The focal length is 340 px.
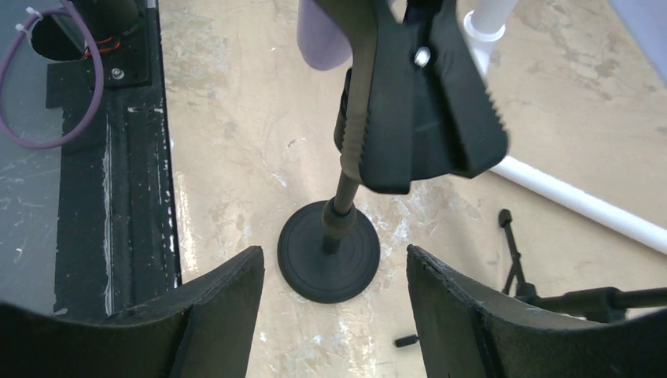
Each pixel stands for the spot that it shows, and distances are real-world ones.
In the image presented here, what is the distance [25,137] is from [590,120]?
0.709 metres

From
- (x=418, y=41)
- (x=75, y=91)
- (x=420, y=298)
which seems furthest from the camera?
(x=75, y=91)

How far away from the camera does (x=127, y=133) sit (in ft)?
1.300

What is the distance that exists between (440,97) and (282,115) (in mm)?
368

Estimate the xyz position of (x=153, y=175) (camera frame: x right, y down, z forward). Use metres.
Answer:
(-0.210, -0.021, 0.383)

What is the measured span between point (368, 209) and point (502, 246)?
0.525 ft

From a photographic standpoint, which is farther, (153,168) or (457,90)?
(153,168)

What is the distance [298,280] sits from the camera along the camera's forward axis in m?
0.347

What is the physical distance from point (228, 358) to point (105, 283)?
311 mm

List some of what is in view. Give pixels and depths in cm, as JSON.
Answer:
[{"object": "black clip", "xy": [417, 110], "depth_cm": 8.2}]

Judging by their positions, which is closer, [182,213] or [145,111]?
[182,213]

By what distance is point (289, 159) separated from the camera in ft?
1.336

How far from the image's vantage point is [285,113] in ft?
1.409

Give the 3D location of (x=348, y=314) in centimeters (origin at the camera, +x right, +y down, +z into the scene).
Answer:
(0.9, 12.4, 35.1)

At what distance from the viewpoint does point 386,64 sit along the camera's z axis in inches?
3.06

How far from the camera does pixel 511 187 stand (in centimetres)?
42.0

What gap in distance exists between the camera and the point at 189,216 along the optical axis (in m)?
0.373

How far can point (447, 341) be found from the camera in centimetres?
9.4
